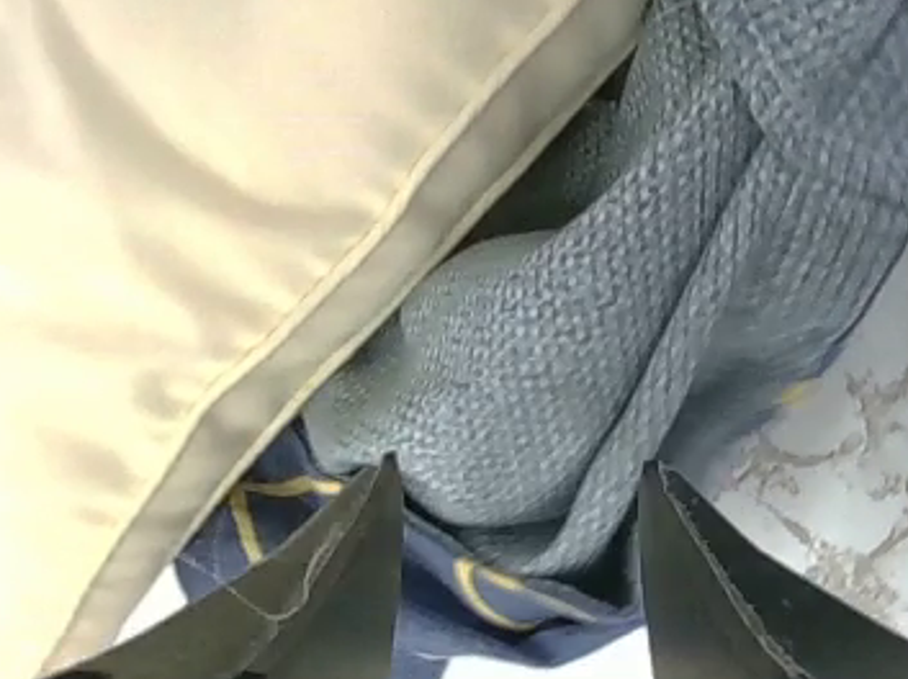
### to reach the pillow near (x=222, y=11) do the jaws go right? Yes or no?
No.

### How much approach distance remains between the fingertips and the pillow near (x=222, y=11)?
2.4 inches.

